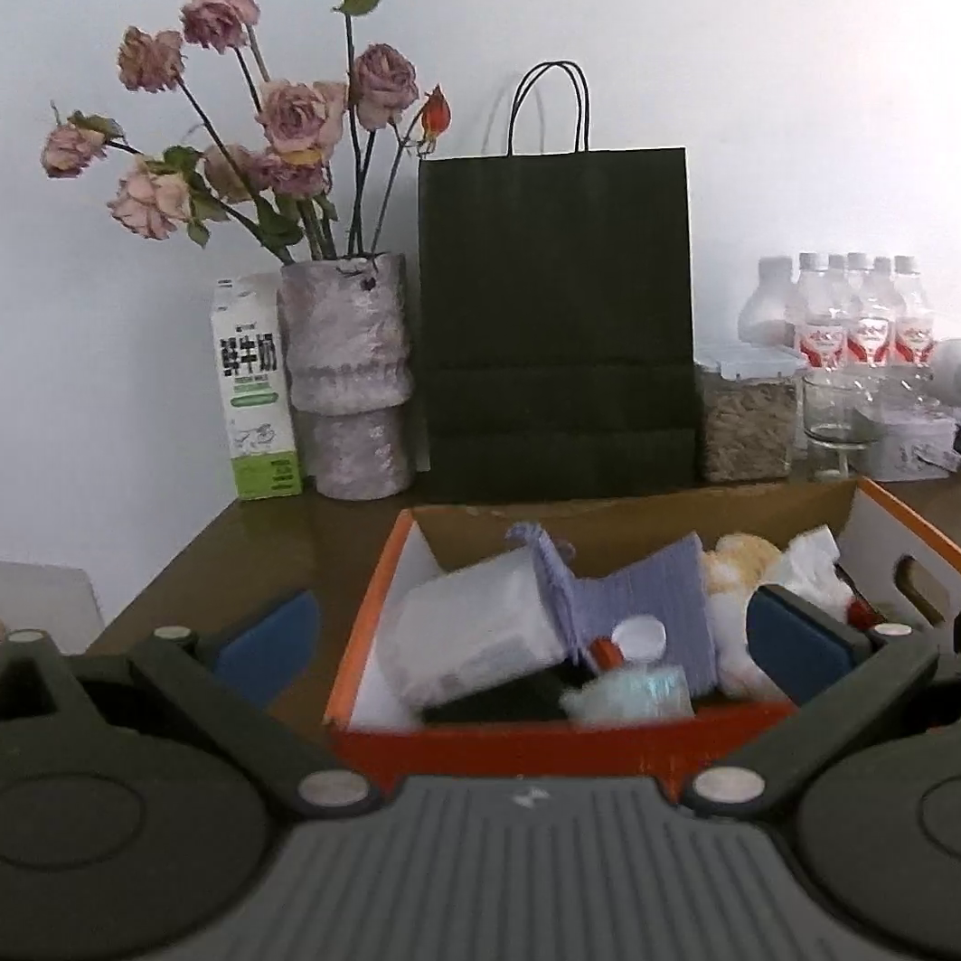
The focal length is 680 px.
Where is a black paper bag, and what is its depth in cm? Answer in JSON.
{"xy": [558, 307], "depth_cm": 61.7}
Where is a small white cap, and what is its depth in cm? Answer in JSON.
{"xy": [644, 635], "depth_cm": 34.5}
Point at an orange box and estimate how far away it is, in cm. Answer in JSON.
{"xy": [377, 616], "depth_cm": 32.5}
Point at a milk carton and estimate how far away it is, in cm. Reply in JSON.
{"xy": [255, 398], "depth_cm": 65.7}
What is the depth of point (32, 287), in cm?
72.1
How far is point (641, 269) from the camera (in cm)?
60.1
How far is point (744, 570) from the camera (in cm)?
37.8
